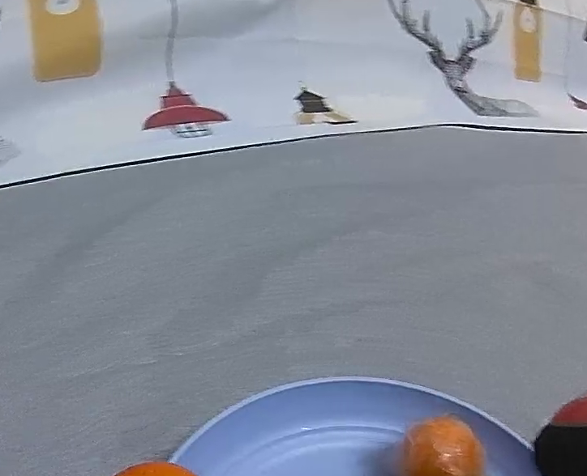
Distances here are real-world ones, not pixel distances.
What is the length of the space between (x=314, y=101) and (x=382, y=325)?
0.32 meters

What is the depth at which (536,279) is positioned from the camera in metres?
0.42

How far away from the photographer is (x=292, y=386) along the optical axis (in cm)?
26.2

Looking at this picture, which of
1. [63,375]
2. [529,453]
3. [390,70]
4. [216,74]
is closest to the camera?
[529,453]

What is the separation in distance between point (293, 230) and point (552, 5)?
0.64 meters

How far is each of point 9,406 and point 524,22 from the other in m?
0.80

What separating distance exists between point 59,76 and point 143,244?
214 mm

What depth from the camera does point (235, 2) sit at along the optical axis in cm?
56.0

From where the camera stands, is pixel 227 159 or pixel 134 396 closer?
pixel 134 396

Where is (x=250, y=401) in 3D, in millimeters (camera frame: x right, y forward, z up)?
(-18, 249, -69)

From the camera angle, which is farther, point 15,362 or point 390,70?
point 390,70

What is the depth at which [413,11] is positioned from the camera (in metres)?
0.68

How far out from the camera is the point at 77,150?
47.5cm

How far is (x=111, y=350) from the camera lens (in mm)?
298

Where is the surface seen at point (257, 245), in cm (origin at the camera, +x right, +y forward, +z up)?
(-2.3, 39.4, -0.5)

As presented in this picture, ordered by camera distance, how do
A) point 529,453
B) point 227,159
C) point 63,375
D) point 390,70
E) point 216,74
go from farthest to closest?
point 390,70 > point 216,74 > point 227,159 > point 63,375 > point 529,453

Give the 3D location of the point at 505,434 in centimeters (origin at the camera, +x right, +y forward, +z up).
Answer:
(10.4, 26.3, -8.7)

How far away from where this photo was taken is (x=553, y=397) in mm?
324

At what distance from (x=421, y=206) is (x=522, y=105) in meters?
0.38

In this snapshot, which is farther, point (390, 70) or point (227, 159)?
point (390, 70)

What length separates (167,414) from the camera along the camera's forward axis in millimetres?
271

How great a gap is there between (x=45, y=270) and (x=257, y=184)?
0.588 ft

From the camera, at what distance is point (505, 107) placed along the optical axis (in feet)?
2.39
